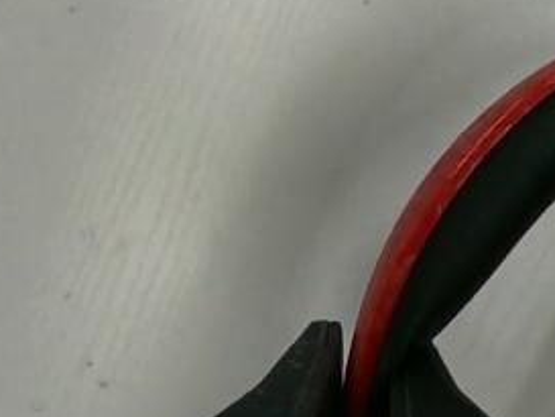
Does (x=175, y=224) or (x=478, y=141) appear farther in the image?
(x=175, y=224)

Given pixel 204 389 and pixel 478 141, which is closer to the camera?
pixel 478 141

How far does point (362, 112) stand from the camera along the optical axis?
197 mm

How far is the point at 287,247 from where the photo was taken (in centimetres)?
20.5

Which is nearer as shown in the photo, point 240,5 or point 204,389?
point 240,5

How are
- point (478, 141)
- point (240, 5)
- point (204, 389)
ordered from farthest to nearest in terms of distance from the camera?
point (204, 389) → point (240, 5) → point (478, 141)

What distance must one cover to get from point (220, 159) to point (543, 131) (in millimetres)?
101

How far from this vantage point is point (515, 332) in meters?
0.207

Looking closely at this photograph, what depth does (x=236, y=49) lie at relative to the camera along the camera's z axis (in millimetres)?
196

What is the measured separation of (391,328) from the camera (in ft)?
0.405

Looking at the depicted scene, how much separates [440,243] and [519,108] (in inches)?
0.94

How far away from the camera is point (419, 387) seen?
4.19 inches

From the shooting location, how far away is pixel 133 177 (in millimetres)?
204

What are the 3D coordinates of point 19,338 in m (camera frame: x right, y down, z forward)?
(-0.065, 0.034, 0.214)

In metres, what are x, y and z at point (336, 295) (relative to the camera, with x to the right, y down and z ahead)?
(0.016, 0.023, 0.207)

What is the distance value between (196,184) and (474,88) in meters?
0.073

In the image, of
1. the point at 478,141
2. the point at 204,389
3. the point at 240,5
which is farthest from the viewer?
the point at 204,389

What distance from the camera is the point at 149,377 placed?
21.4 centimetres

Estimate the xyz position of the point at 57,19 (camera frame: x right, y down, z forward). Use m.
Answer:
(-0.050, -0.044, 0.197)

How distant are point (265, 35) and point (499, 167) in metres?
0.092

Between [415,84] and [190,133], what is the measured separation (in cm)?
5.6

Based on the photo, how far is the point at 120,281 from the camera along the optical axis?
0.686 feet

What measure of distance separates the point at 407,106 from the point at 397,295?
0.279 ft
